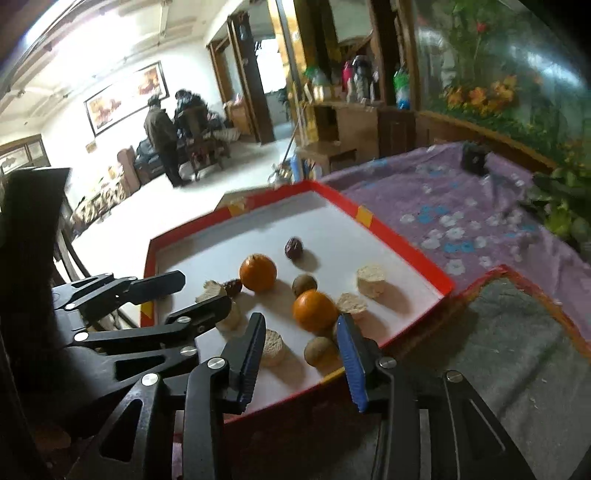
Need to know if the point at 412,102 is further from the camera than the point at 277,139.
(A) Yes
(B) No
B
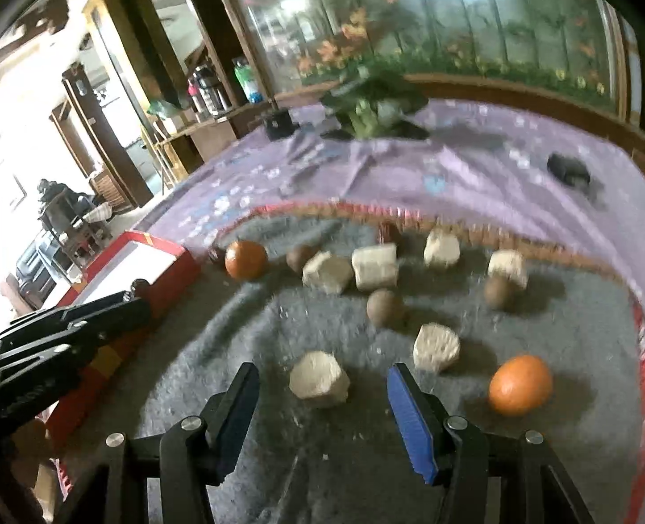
Need to know if the point at 443,372 is further from the camera than the point at 386,501.
(A) No
(B) Yes
B
